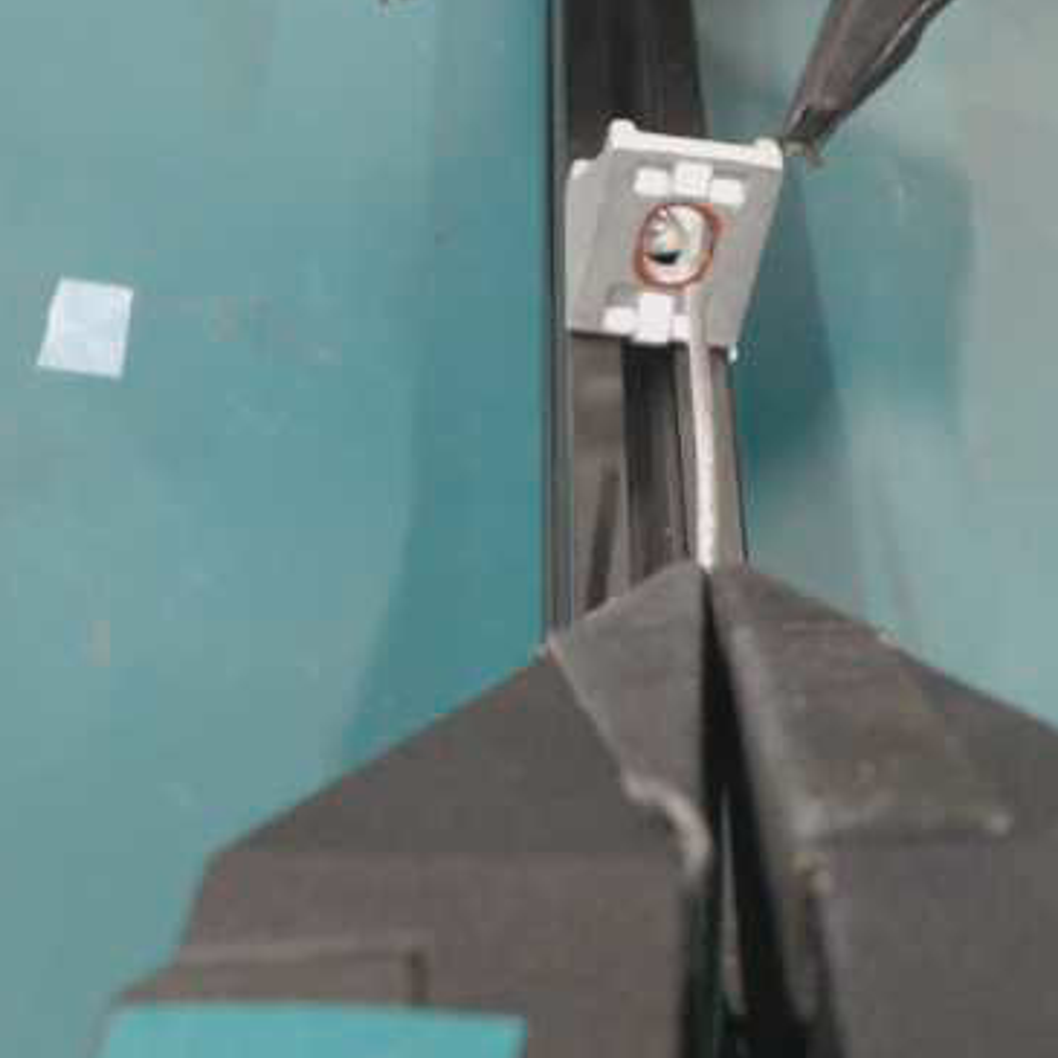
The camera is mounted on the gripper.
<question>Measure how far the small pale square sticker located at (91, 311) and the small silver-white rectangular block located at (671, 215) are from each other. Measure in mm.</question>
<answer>94</answer>
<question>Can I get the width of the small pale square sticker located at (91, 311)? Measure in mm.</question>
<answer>11</answer>
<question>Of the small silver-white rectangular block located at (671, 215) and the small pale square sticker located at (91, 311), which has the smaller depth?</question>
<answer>small silver-white rectangular block</answer>
